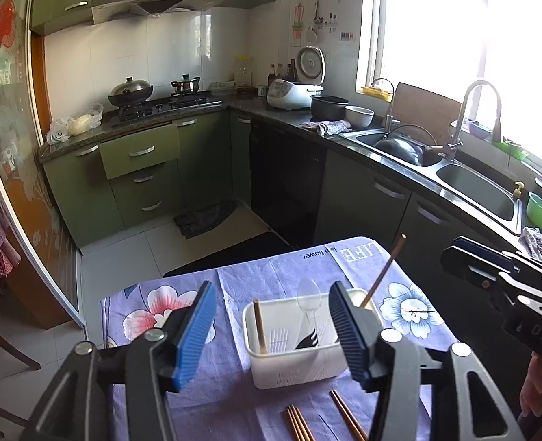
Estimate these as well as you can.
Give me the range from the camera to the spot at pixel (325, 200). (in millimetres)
The depth is 1105mm.
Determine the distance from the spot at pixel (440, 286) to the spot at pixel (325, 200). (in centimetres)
About 61.6cm, straight-line.
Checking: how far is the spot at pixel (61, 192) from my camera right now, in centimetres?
Roughly 111.5cm from the viewpoint.
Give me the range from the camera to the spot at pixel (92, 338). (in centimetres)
95.4cm or so.
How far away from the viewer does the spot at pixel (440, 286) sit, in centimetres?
Roughly 70.3cm.
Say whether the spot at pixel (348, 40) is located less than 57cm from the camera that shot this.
No.
